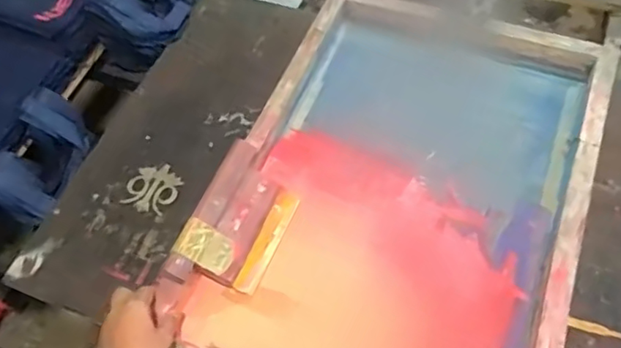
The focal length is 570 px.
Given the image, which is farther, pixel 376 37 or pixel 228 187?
pixel 376 37

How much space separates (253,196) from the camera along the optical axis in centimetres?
74.1

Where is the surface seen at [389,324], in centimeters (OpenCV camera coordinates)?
(9.6, 18.5, 69.8)

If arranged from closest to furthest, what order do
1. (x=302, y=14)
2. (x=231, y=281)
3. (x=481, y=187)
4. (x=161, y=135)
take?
1. (x=231, y=281)
2. (x=481, y=187)
3. (x=161, y=135)
4. (x=302, y=14)

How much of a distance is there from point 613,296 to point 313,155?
42.7 cm

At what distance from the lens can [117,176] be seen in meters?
0.829

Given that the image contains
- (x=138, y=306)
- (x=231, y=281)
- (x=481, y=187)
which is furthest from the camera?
(x=481, y=187)

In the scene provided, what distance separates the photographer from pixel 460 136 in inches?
32.86

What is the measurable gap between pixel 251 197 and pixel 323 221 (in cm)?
10.3

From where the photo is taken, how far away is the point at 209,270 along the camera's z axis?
679 mm

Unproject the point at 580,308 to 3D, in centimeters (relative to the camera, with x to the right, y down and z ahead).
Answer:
(32.8, 16.4, 69.3)

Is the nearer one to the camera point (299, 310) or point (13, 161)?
point (299, 310)

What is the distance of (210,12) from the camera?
3.318 ft

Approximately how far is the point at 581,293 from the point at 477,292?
13.3 centimetres

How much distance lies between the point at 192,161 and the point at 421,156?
1.099ft

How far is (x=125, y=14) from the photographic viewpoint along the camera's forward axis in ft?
3.141

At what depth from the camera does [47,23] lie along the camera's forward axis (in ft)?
2.927

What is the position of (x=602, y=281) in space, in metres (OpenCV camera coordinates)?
(0.363, 0.134, 0.710)

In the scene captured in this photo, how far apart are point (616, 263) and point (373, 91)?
420 millimetres

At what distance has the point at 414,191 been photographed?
78.8 centimetres

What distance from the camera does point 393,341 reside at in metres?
0.687

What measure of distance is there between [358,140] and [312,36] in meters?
0.201

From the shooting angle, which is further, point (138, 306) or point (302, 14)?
point (302, 14)
